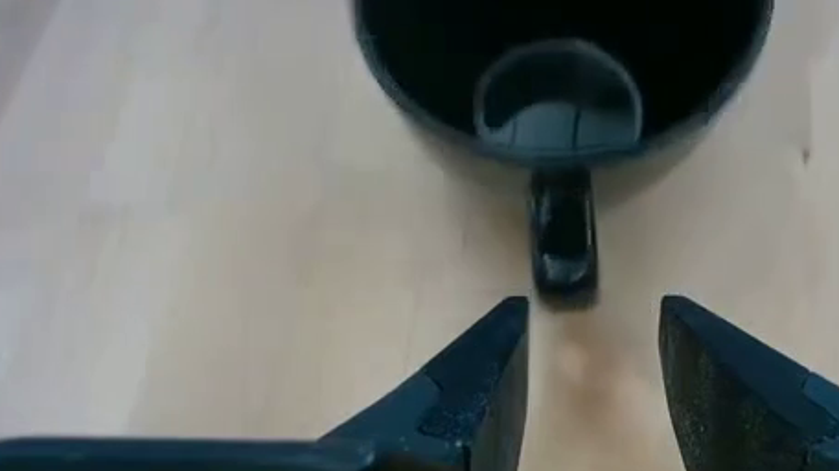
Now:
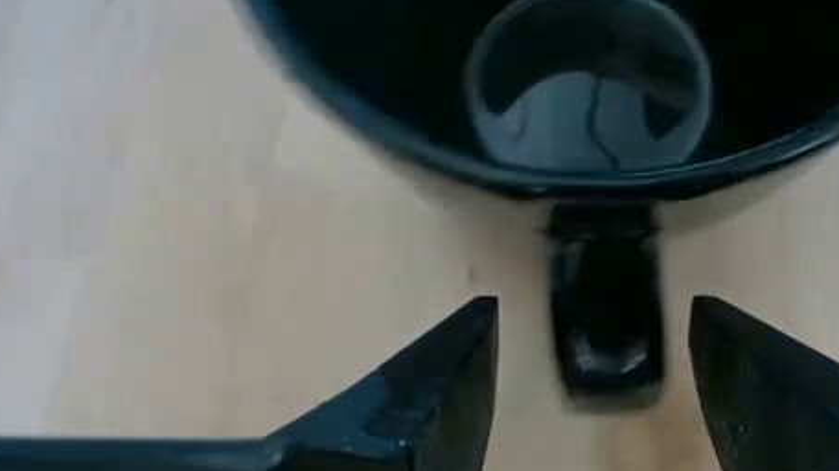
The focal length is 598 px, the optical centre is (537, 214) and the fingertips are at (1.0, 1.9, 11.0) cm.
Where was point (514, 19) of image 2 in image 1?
[506, 67]
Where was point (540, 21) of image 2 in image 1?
[524, 70]
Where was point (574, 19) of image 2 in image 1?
[550, 64]
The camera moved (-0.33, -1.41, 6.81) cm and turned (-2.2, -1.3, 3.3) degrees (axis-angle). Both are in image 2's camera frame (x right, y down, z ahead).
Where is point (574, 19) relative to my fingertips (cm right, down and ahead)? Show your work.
Match in image 1: (550, 64)
Lens distortion: small
With the camera's turn undone = (550, 64) rotated by (2.2, 1.3, -3.3) degrees = (554, 38)
Parallax in x = 554 - 574 = -20 px
Pixels from centre = 554 - 537 = 17 px
Depth = (focal length * move right - pixels from centre * move ahead) / parallax = (598 * (-0.33) - 17 * 6.81) / (-20) = (-197.34 - 115.77) / (-20) = -313.11 / (-20) = 15.7 cm
Right of the camera = (x - centre x) * depth / focal length = (574 - 537) * 15.7 / 598 = 1.0 cm
Down from the camera = (y - centre y) * depth / focal length = (19 - 214) * 15.7 / 598 = -5.1 cm
From the fingertips = (right, down, depth) - fingertips = (1.0, -5.1, 15.7) - (1.0, 1.9, 11.0) = (0.0, -7.0, 4.7) cm
Would the fingertips close on that exact spot? no
